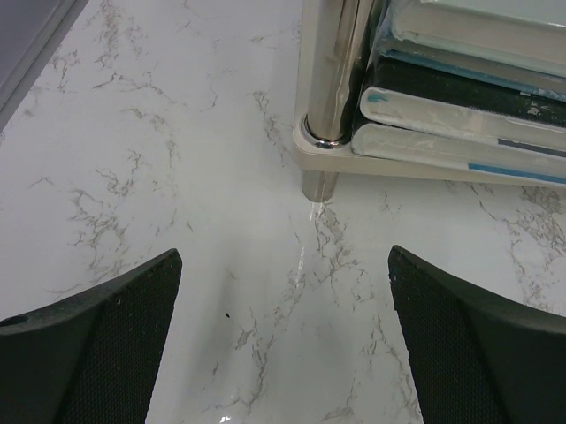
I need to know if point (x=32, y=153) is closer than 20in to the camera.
yes
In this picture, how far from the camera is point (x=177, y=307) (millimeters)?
209mm
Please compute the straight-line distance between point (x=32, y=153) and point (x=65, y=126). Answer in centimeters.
3.1cm
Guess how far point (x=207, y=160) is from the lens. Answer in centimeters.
26.0cm
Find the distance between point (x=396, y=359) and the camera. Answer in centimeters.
19.9cm
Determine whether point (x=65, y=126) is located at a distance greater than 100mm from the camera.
yes
